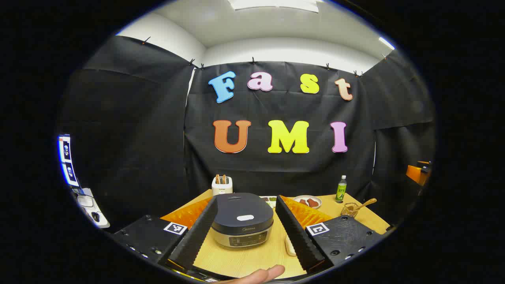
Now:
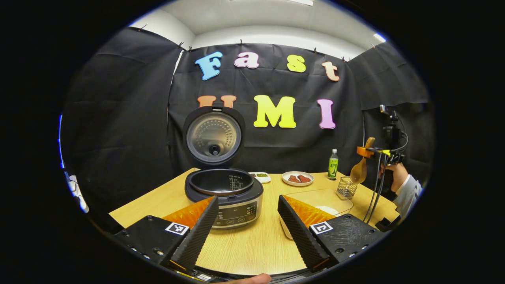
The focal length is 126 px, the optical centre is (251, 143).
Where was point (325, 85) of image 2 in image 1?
[338, 105]
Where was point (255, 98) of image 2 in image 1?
[270, 123]
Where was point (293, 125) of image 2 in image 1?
[306, 150]
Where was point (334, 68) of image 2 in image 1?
[347, 85]
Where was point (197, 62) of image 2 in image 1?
[210, 83]
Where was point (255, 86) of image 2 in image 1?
[269, 111]
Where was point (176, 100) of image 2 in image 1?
[191, 123]
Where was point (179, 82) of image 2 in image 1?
[193, 104]
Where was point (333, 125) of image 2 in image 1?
[345, 149]
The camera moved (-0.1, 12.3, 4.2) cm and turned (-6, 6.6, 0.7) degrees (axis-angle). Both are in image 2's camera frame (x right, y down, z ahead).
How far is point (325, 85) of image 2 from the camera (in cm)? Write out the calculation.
Match in image 1: (338, 105)
Lens distortion: too large to triangulate
Depth by eye ~ 92.6 cm
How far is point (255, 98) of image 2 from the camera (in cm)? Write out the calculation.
Match in image 1: (270, 123)
Lens distortion: too large to triangulate
Depth by eye ~ 98.2 cm
